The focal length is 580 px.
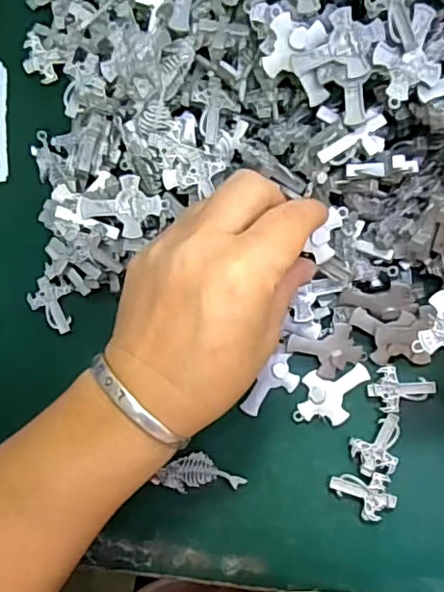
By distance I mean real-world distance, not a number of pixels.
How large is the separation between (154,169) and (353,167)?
100 millimetres

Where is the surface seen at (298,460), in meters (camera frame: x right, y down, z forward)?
(0.042, 0.091, 0.312)

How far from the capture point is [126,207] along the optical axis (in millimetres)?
310

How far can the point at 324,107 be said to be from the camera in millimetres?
292

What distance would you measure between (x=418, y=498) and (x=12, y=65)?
13.64 inches

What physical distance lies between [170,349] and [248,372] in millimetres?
36

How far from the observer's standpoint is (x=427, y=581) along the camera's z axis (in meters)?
0.293

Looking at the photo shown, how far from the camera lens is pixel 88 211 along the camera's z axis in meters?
0.315

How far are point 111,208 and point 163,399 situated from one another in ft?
0.398

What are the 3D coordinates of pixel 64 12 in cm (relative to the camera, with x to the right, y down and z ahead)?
(-9.1, -16.2, 35.1)

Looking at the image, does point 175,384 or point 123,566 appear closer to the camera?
point 175,384

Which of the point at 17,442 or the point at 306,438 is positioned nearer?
the point at 17,442

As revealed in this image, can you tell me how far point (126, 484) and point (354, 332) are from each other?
14.6 centimetres

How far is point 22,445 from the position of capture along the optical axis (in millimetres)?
251

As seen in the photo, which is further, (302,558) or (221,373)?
(302,558)

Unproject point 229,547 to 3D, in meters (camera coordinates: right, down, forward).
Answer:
(0.004, 0.138, 0.307)

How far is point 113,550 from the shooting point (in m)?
0.314

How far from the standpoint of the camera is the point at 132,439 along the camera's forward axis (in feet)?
0.778

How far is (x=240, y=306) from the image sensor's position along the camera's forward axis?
0.749ft

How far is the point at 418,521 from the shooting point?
0.299 meters

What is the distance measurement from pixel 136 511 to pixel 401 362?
0.169m
